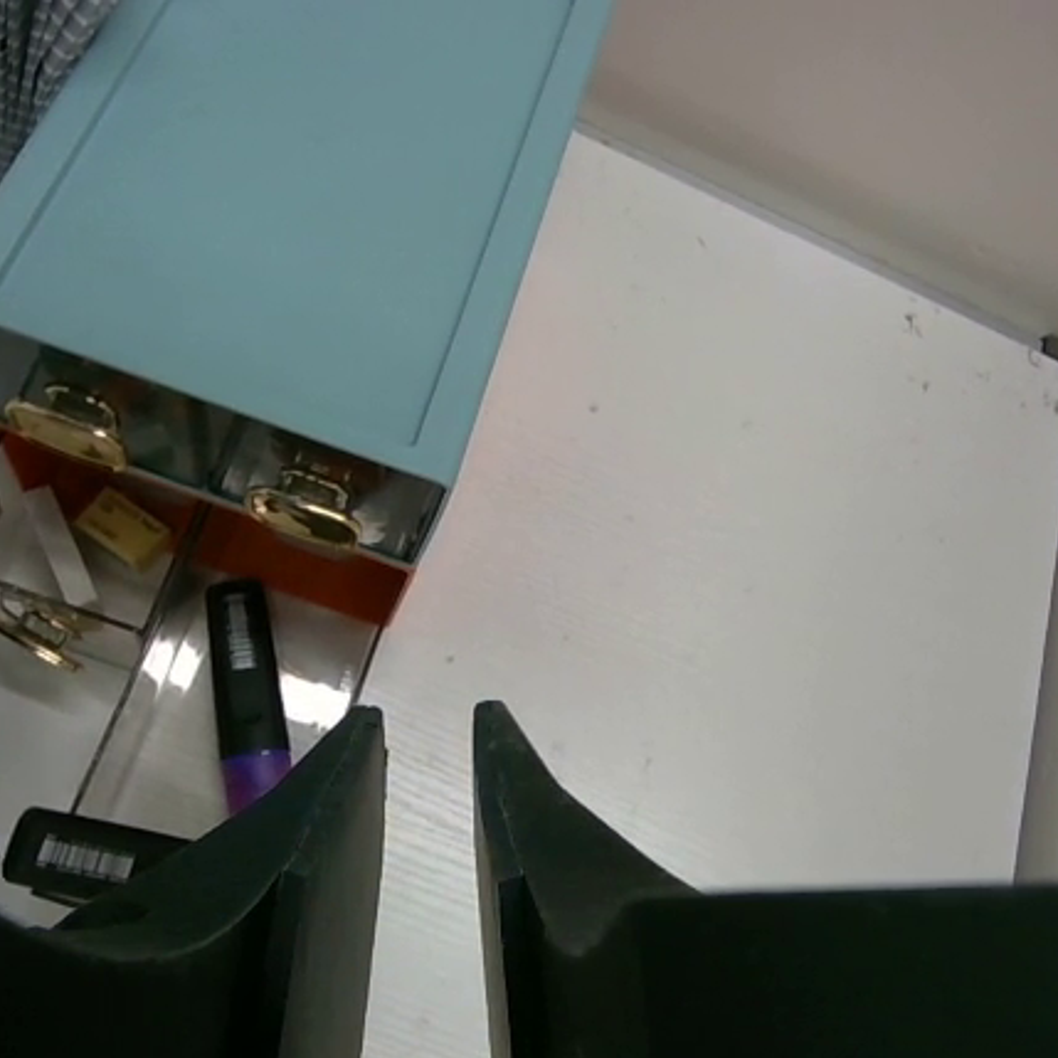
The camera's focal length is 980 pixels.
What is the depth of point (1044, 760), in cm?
47.8
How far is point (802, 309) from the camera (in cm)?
54.6
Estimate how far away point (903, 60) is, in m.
0.484
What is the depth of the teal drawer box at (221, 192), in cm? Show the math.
Physical size ≈ 16.0 cm
Edges: (37, 131), (516, 290)
Size in the image = √((516 − 37)² + (290 − 131)²) = 505 px
Distance from the camera = focal length × physical size ÷ size in the image = 980 × 16.0 ÷ 505 = 31.0 cm
